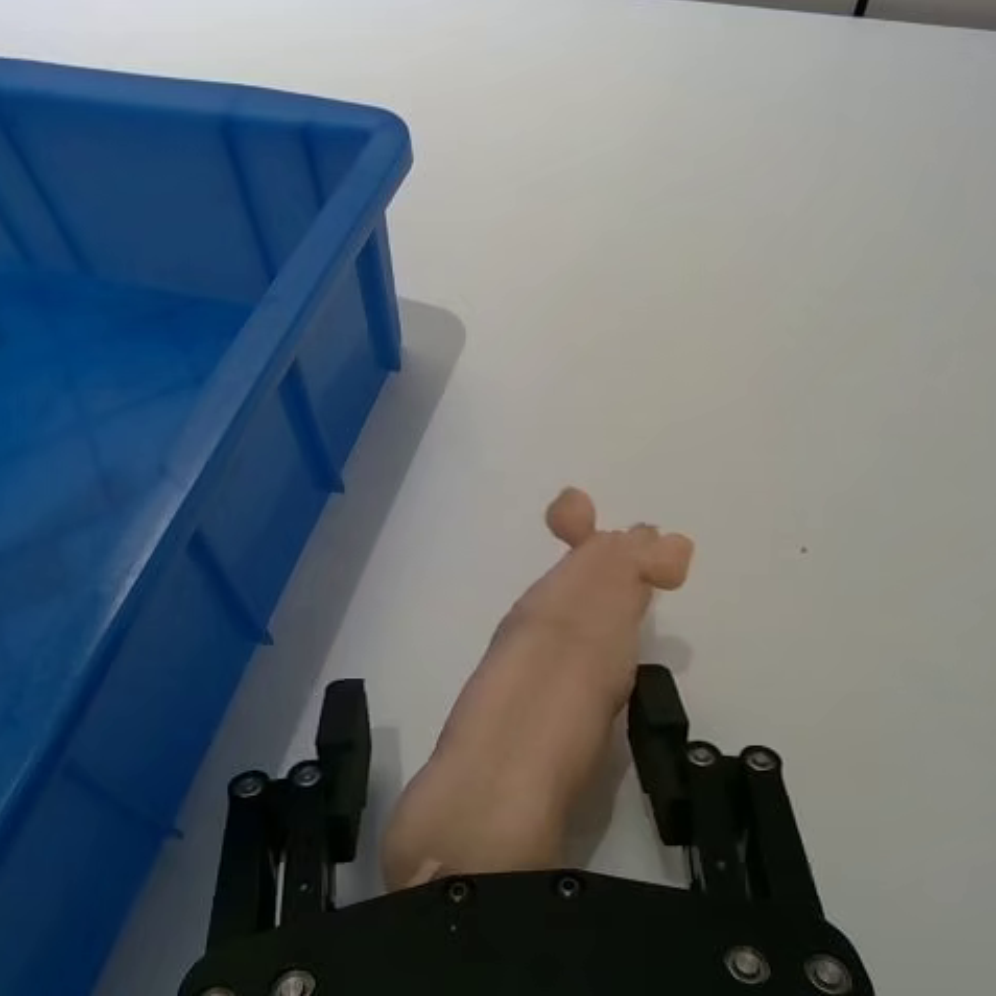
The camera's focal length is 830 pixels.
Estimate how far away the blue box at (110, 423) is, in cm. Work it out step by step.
Actual span ≈ 22.0 cm
Edge pixels: (110, 74), (110, 949)
Span in pixels = 949 − 74 = 875 px
Distance = focal length × actual span / span in pixels = 830 × 22.0 / 875 = 20.9 cm
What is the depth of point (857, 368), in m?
0.256
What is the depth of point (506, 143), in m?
0.333
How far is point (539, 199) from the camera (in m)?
0.311
